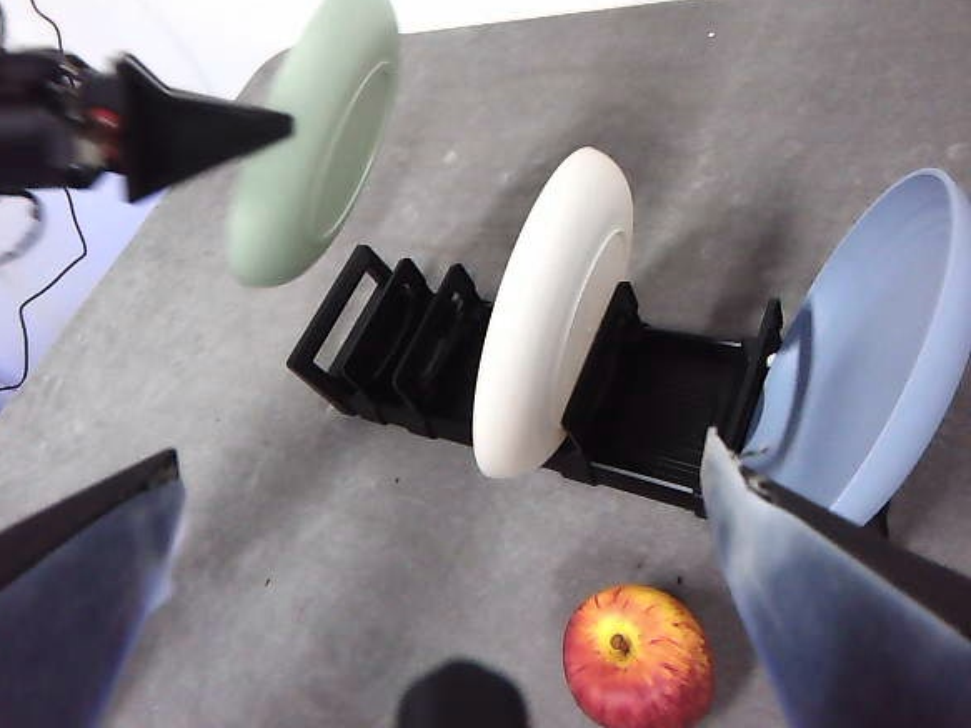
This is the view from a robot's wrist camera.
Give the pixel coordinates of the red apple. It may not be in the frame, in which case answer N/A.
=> (635, 658)
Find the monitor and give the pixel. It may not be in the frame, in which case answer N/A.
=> N/A
